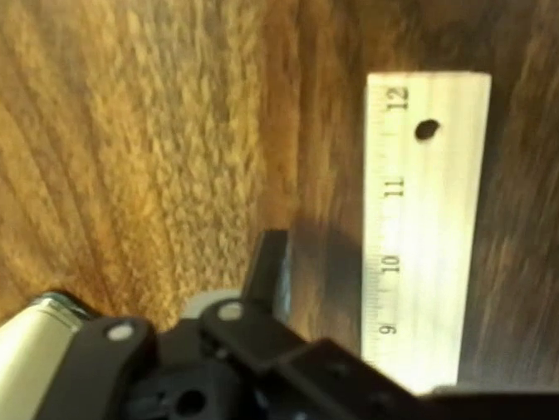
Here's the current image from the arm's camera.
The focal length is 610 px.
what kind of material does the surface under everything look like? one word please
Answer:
wood
Give me the range from the camera to pixel (171, 369). In millimeters, please. Number only.
Answer:
113
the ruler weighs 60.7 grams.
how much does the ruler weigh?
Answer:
the ruler weighs 60.7 grams.
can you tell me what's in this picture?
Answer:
a light wooden ruler lies on a brown wood-grain surface, with a black gripper and part of a pale, shiny object with a dark end at the bottom left.
